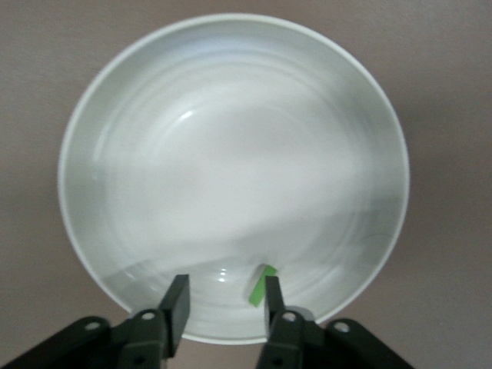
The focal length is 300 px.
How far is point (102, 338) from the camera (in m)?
0.104
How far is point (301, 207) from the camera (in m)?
0.194
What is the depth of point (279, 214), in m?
0.195
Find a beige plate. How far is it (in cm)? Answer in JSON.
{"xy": [231, 138], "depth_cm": 17.8}
